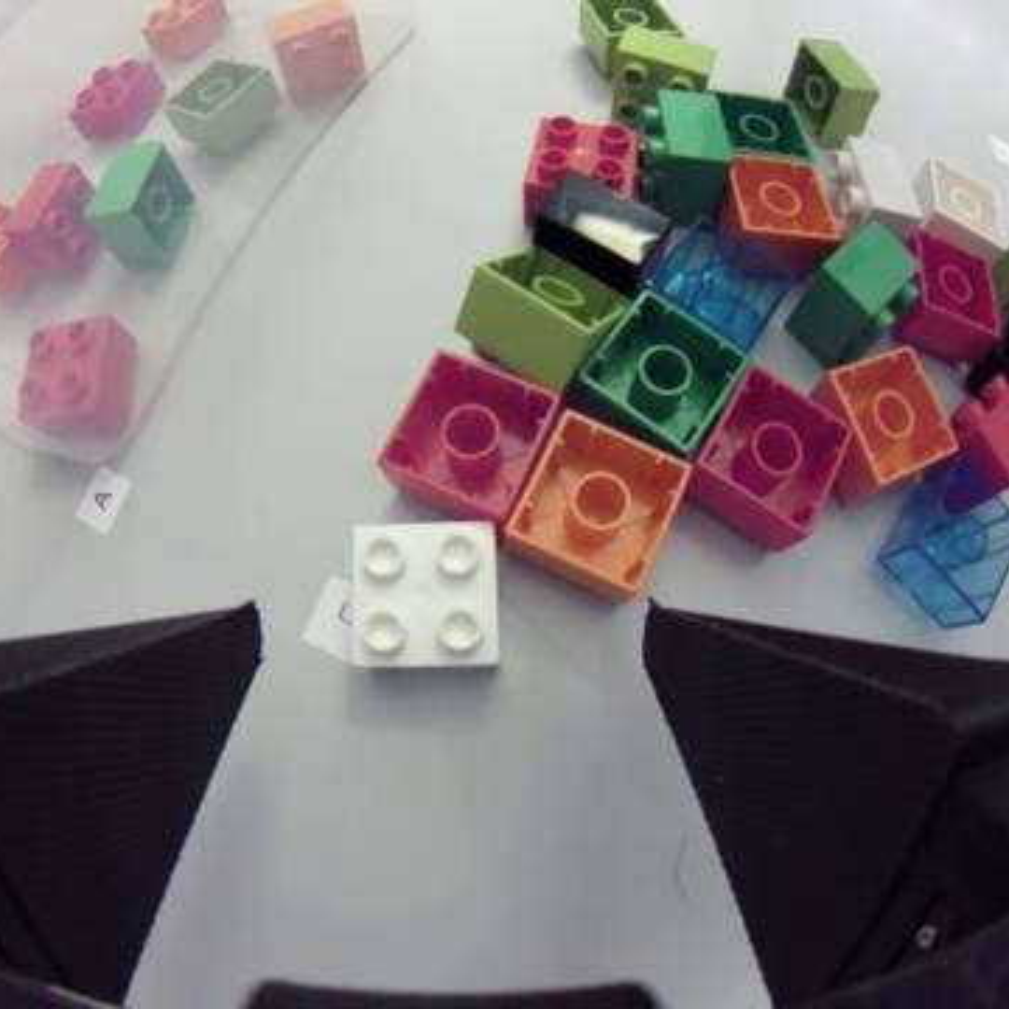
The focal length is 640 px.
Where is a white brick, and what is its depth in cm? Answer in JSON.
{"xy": [430, 595], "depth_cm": 13.3}
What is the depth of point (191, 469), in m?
0.171
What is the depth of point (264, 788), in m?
0.139
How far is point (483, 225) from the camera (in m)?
0.188
